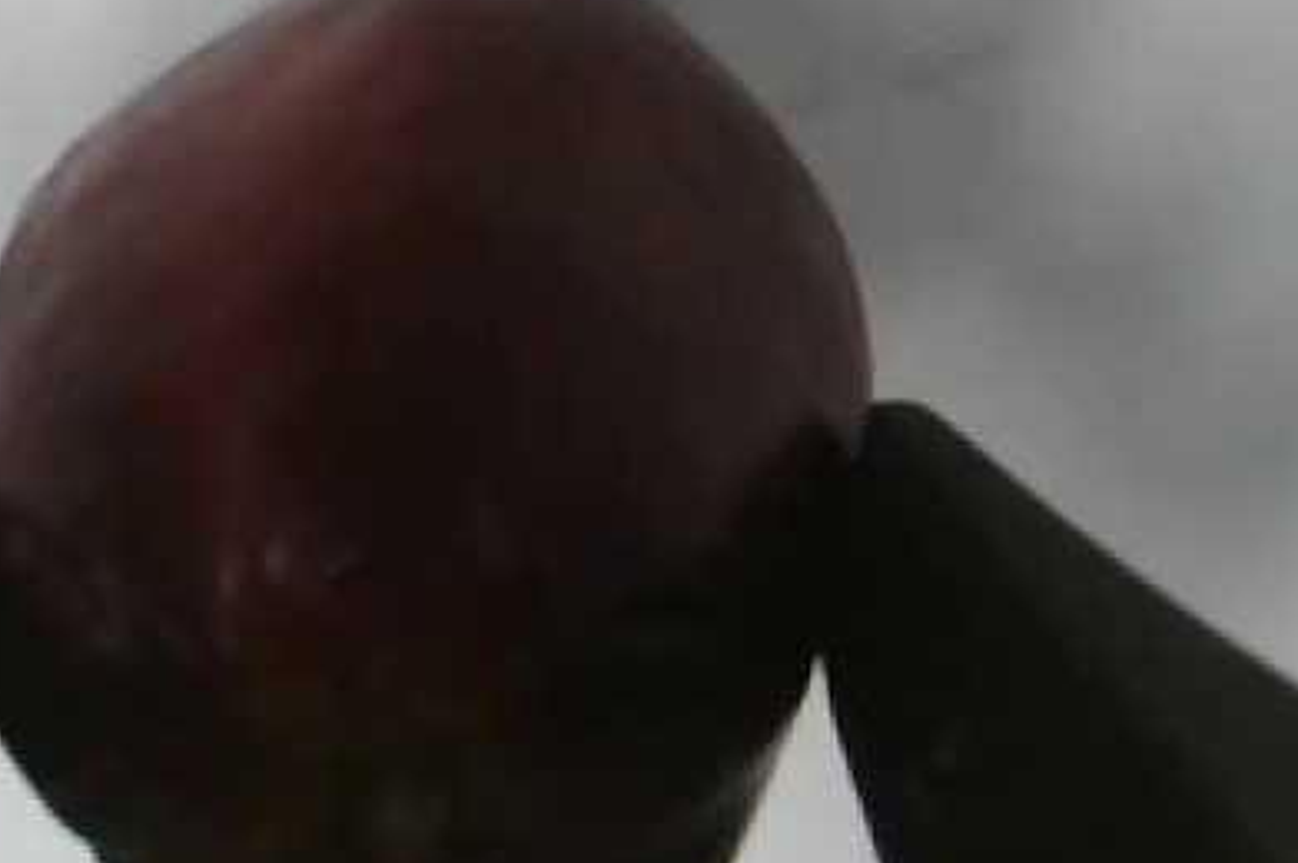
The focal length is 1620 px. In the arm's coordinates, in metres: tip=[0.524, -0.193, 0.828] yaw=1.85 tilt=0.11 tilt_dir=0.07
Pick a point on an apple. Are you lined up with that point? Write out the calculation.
Apple: at (409, 303)
Spot straight below the gripper: (416, 546)
Gap right in the image ≈ 0.000 m
Gap up in the image ≈ 0.028 m
Image right, in the arm's axes = (cos(yaw), sin(yaw)) = (cos(1.85), sin(1.85)) = (-0.276, 0.961)
Image up, in the arm's axes = (-sin(yaw), cos(yaw)) = (-0.961, -0.276)
Move = gap right × image right + gap up × image up = 0.000 × (-0.276, 0.961) + 0.028 × (-0.961, -0.276) = (-0.027, -0.008) m
New position = tip + move = (0.524, -0.193) + (-0.027, -0.008) = (0.497, -0.201) m
Distance to move = √((-0.027)² + (-0.008)²) = 0.028 m
Lined up (within 0.02 m)? 0.028 ≥ 0.02, so no
